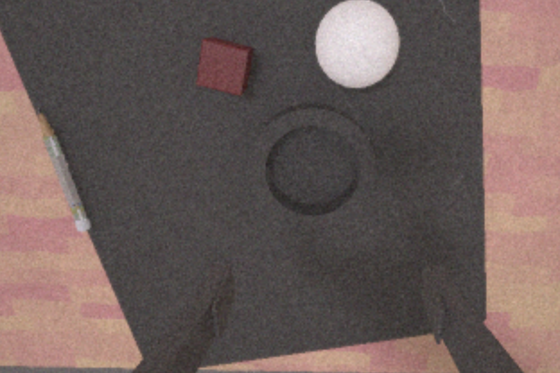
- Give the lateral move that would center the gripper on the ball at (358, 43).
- 1.8 centimeters right.
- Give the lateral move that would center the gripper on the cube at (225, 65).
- 7.3 centimeters left.
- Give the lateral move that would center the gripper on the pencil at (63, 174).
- 21.8 centimeters left.
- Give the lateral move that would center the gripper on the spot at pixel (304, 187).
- 2.1 centimeters left.
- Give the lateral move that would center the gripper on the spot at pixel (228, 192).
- 8.7 centimeters left.
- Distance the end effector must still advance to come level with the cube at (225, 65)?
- 14.9 centimeters.
